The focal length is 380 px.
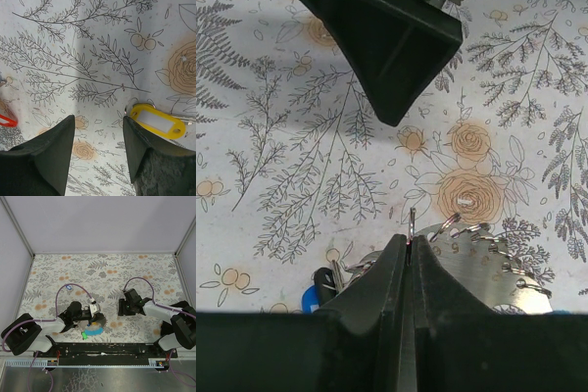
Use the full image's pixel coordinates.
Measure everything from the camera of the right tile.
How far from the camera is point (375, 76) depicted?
8.10 inches

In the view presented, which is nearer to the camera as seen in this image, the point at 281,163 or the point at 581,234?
the point at 581,234

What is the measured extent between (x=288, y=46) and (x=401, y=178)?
138 millimetres

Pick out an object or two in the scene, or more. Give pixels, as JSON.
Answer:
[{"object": "keyring", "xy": [412, 219]}]

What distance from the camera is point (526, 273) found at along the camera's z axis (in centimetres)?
21.2

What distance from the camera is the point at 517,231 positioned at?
22.3cm

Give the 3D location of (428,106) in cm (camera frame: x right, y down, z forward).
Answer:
(2.6, -6.2, 26.2)

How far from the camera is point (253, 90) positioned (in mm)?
272

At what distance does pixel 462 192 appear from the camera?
235mm

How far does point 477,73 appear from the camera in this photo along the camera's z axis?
0.271 meters

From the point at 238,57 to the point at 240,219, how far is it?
0.129 m

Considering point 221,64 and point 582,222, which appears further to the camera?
point 221,64

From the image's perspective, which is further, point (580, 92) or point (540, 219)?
point (580, 92)

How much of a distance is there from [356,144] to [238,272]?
105mm

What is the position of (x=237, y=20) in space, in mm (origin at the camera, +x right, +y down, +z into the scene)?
(-119, -136, 300)

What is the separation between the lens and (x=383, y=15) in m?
0.176

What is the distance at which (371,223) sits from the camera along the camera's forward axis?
0.229 meters

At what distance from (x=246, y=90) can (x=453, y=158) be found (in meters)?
0.152
